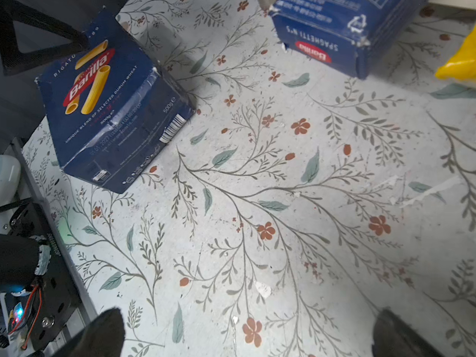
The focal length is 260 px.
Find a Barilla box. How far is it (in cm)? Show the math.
Location: (118, 107)
Edges: (57, 158), (152, 60)
Apparent size = sqrt((152 - 57)**2 + (158 - 60)**2) = 136 px
Real size ~ 13.6 cm
Distance from the camera = focal length * real size / apparent size = 260 * 13.6 / 136 = 26.0 cm
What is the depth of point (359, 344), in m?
0.17
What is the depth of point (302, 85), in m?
0.26
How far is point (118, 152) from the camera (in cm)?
27.2
